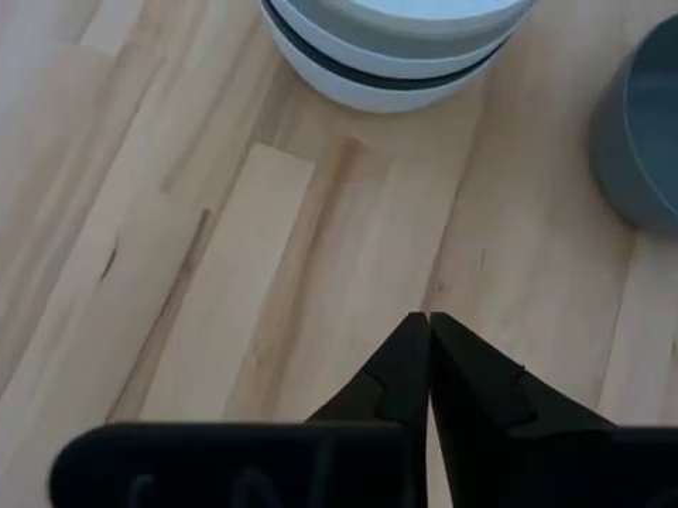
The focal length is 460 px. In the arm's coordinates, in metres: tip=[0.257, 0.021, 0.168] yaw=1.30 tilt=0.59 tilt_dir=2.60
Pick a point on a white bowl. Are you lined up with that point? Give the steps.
White bowl: at (400, 96)
Going straight down, the gripper lands at: (355, 350)
Error right in the picture ≈ 0.017 m
Error up in the picture ≈ 0.140 m
Picture right, in the arm's axes = (cos(yaw), sin(yaw)) = (cos(1.30), sin(1.30)) = (0.267, 0.964)
Picture up, in the arm's axes = (-sin(yaw), cos(yaw)) = (-0.964, 0.267)
Move = error right × picture right + error up × picture up = 0.017 × (0.267, 0.964) + 0.140 × (-0.964, 0.267) = (-0.130, 0.054) m
Target = tip + move = (0.257, 0.021) + (-0.130, 0.054) = (0.127, 0.075) m
Distance to move = √((-0.130)² + 0.054²) = 0.141 m
Lined up (within 0.02 m)? 0.141 ≥ 0.02, so no
